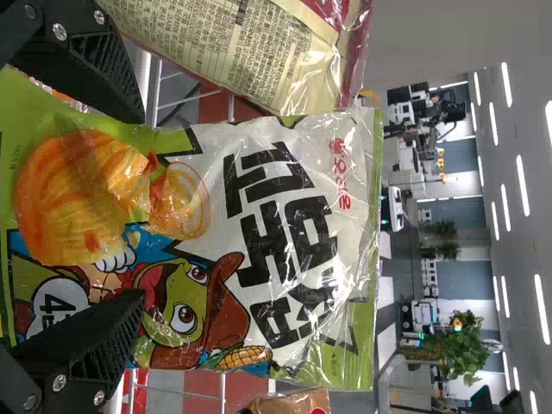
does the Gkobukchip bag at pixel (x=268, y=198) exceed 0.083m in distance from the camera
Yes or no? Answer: Yes
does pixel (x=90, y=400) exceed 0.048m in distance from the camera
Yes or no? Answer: Yes
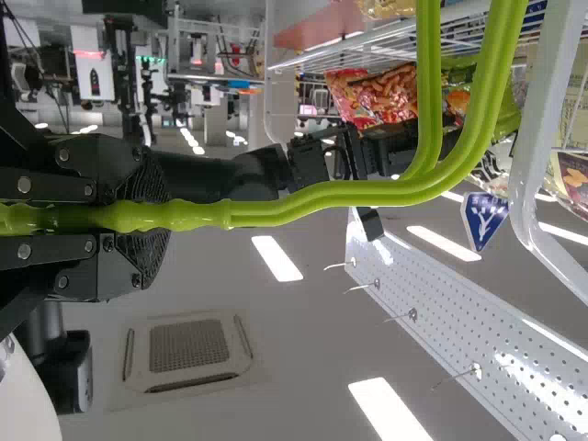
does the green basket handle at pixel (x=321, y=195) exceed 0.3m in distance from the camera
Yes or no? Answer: No
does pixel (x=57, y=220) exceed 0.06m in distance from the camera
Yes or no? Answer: Yes
